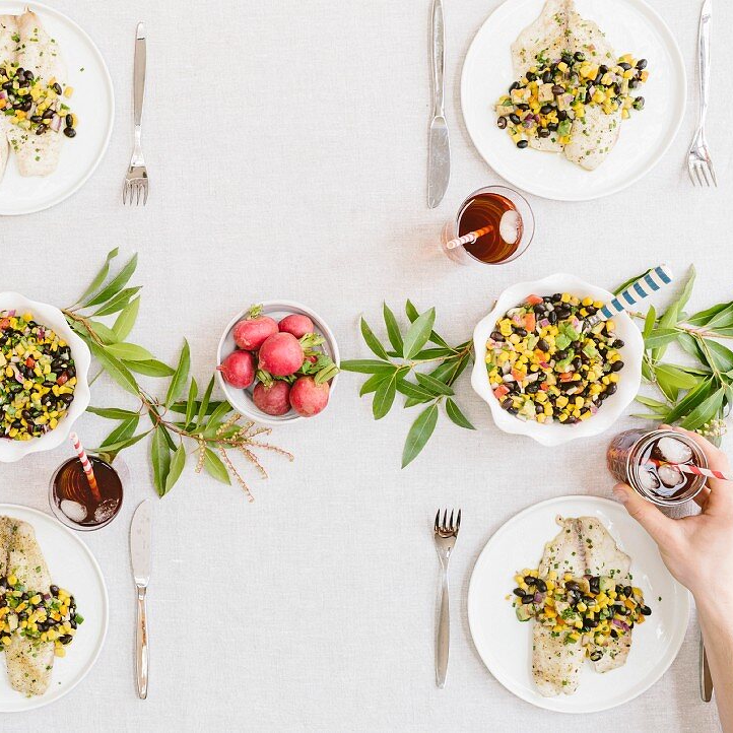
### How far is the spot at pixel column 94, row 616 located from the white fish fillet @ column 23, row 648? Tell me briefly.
Estimated: 8.3 centimetres.

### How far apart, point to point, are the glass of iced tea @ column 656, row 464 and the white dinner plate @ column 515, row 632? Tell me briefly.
Roughly 24.2 centimetres in a straight line.

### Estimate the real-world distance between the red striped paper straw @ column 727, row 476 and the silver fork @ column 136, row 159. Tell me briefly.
About 69.3 centimetres, straight-line.

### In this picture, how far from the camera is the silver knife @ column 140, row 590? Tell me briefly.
Roughly 89.5 centimetres from the viewpoint.

